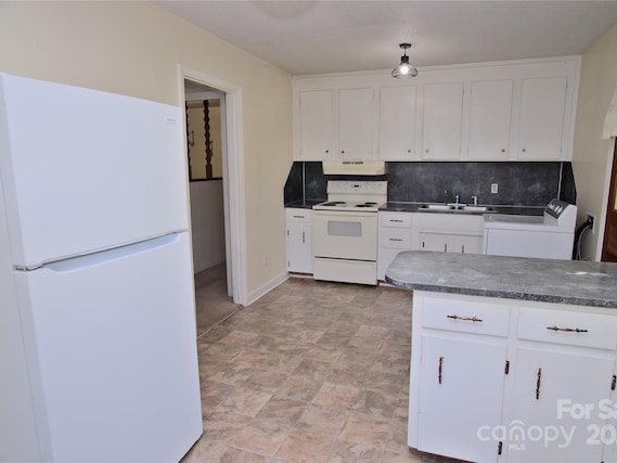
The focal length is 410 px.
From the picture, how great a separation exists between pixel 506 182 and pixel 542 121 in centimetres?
73

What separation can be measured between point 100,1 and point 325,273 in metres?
3.31

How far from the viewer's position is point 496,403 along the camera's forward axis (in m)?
1.74

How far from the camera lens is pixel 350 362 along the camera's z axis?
2.89m

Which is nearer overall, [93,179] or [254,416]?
[93,179]

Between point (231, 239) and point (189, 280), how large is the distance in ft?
6.61

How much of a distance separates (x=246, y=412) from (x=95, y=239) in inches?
55.7

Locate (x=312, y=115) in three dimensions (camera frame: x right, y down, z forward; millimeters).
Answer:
(55, -1383, 4829)

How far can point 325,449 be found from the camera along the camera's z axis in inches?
80.0

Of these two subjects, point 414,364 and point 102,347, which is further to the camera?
point 414,364

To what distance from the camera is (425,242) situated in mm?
4284

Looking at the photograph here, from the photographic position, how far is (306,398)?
2465 mm

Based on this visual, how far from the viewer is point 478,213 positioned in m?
4.14

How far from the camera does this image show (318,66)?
432 centimetres

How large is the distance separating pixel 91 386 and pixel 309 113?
13.1ft

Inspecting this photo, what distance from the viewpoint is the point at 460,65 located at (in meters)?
4.18

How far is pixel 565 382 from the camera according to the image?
5.39ft

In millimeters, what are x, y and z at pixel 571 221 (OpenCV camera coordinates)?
(2210, -82, 3321)

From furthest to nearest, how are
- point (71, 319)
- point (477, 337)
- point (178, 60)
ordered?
point (178, 60), point (477, 337), point (71, 319)

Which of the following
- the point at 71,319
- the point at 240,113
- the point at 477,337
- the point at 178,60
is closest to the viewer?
the point at 71,319

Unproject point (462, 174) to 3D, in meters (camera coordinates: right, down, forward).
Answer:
(1.78, -0.66, 4.61)

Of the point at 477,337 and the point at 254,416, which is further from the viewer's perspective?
the point at 254,416

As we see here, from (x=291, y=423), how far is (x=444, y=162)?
3.46 m
